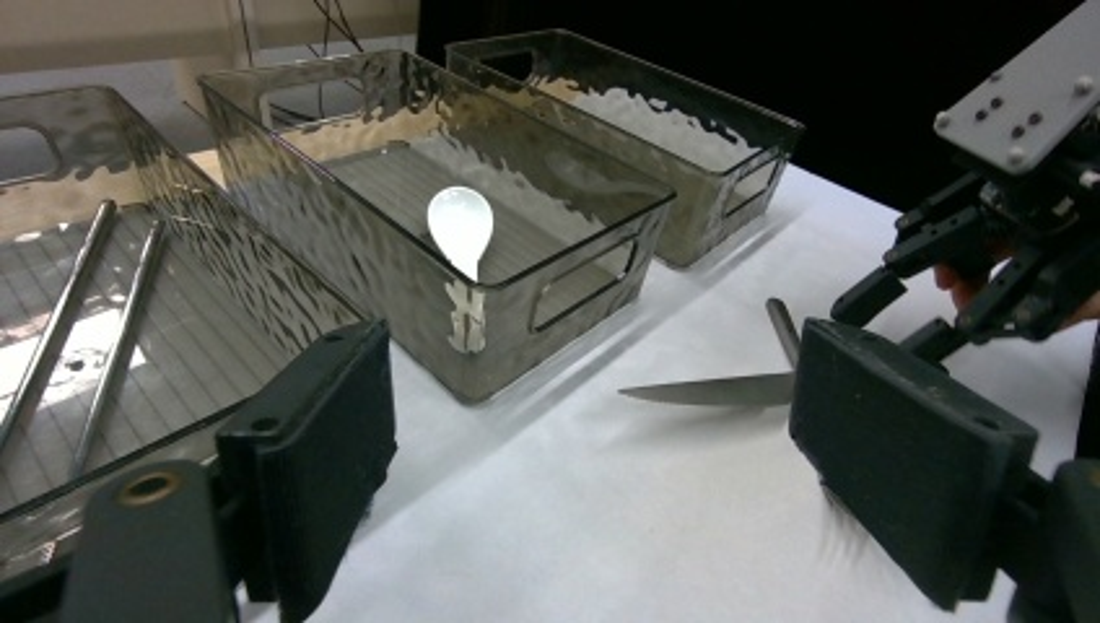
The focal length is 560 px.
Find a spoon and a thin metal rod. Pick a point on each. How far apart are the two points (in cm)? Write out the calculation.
Spoon: pixel (460, 214), depth ~ 36.6 cm
Thin metal rod: pixel (63, 317), depth ~ 27.2 cm
Difference across the image ~ 19.2 cm
Depth difference = 36.6 - 27.2 = 9.4 cm
Straight-line distance = sqrt(difference across the image**2 + depth difference**2) = sqrt(19.2**2 + 9.4**2) = 21.4 cm
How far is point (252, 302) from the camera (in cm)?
28.3
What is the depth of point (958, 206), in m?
0.298
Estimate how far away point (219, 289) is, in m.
0.307
